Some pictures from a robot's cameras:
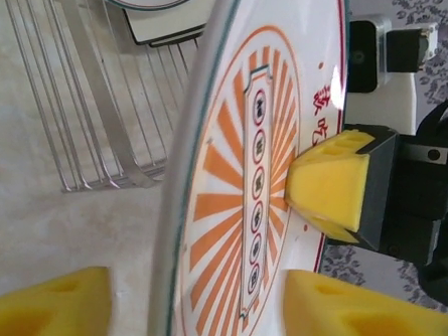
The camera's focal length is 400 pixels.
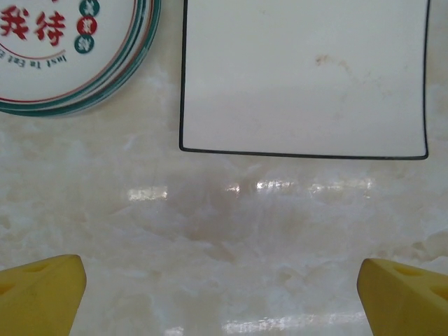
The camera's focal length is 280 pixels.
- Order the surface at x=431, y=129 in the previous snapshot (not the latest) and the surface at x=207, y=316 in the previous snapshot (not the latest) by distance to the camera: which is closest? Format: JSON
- {"result": "surface at x=207, y=316 in the previous snapshot (not the latest)"}
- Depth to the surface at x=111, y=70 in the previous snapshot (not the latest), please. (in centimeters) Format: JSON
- {"result_cm": 44.6}
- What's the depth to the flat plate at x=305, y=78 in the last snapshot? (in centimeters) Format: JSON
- {"result_cm": 25.6}
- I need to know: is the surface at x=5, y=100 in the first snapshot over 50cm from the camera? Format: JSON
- {"result": false}
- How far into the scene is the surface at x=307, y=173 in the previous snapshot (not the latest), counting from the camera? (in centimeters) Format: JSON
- {"result_cm": 17.1}
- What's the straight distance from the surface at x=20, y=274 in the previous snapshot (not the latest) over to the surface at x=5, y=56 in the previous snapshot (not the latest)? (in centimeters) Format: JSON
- {"result_cm": 18.3}
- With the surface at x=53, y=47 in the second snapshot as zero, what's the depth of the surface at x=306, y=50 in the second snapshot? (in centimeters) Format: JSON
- {"result_cm": 3.5}
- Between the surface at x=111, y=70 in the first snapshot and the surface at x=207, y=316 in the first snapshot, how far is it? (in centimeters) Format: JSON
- {"result_cm": 40.0}
